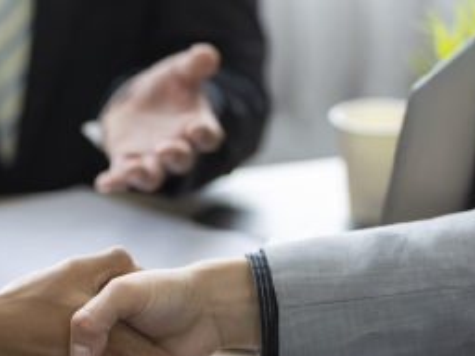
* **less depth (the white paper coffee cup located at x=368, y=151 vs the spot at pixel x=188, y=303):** spot at pixel x=188, y=303
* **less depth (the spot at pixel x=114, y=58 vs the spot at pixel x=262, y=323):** spot at pixel x=262, y=323
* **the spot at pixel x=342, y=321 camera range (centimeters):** 81
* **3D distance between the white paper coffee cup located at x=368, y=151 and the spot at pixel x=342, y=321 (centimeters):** 33
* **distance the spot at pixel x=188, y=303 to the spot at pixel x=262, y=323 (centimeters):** 6
